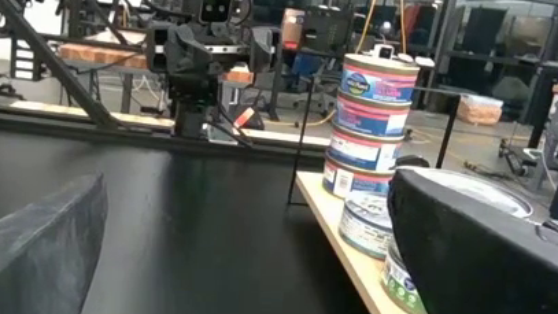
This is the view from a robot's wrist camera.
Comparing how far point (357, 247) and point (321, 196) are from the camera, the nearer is point (357, 247).
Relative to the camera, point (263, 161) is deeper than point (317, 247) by 262 mm.
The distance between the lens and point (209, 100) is 736 mm.
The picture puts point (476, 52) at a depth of 4331 mm.
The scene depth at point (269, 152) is 791 mm.
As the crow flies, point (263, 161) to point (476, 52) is 4104 mm.
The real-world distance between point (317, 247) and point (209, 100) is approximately 328 mm.
